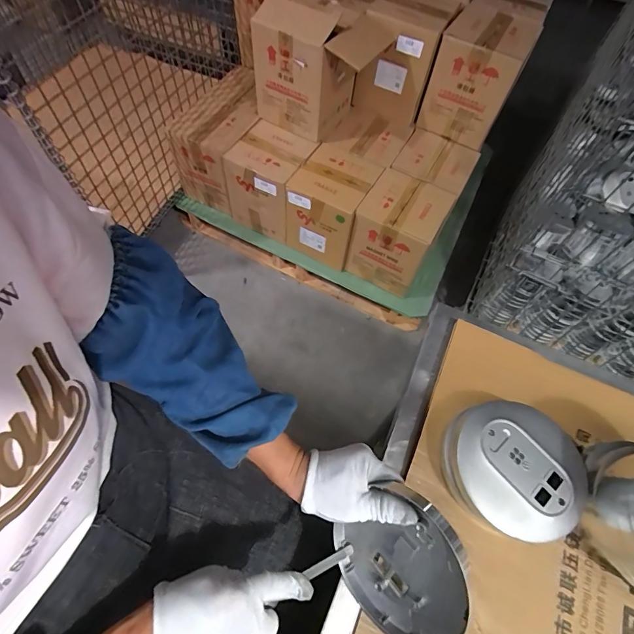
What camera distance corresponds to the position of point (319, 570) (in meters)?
0.357

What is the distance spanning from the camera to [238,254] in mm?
1365

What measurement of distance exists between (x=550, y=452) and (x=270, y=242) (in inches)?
41.46

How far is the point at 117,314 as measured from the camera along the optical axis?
0.890 feet

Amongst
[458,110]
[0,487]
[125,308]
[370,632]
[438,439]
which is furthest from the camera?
[458,110]

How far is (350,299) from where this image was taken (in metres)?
1.294

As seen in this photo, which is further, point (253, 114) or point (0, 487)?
point (253, 114)

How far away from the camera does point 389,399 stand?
3.792 ft

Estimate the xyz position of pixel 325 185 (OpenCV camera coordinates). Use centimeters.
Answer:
(2.5, -37.7, 106.3)

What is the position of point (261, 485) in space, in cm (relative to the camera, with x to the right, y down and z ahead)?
(-6.8, 20.6, 45.3)

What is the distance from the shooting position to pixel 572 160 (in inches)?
43.29

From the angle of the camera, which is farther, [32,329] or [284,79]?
[284,79]

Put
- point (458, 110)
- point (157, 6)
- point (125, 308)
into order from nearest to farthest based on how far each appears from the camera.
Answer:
point (125, 308) < point (458, 110) < point (157, 6)

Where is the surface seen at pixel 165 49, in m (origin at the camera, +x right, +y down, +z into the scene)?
(-0.662, -1.166, 1.619)

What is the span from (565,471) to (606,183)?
1.110m

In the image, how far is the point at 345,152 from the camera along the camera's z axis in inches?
44.16

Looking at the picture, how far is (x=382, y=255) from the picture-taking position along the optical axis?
1107 mm

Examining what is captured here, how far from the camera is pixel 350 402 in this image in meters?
1.149

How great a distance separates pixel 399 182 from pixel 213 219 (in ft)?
2.126

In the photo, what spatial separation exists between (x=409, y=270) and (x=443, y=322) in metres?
0.606

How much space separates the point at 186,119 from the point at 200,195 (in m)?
0.237

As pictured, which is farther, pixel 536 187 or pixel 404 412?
pixel 536 187

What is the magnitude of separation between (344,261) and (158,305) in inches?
37.27
